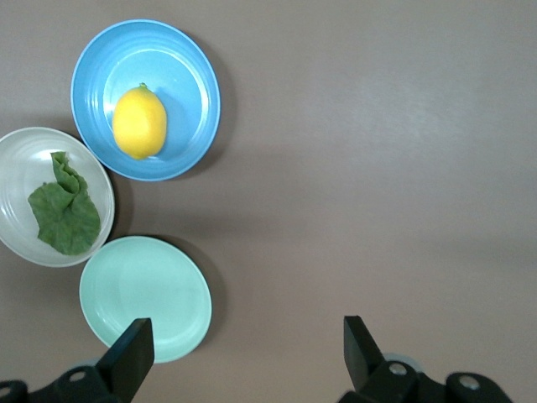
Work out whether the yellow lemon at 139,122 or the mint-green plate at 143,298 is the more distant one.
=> The mint-green plate.
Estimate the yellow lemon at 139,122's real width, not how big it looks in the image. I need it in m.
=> About 0.068 meters.
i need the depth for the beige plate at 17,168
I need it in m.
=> About 0.457 meters.
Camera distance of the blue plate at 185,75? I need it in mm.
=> About 417 millimeters.
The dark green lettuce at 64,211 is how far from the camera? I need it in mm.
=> About 461 millimeters.
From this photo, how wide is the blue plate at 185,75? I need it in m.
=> About 0.193 meters.
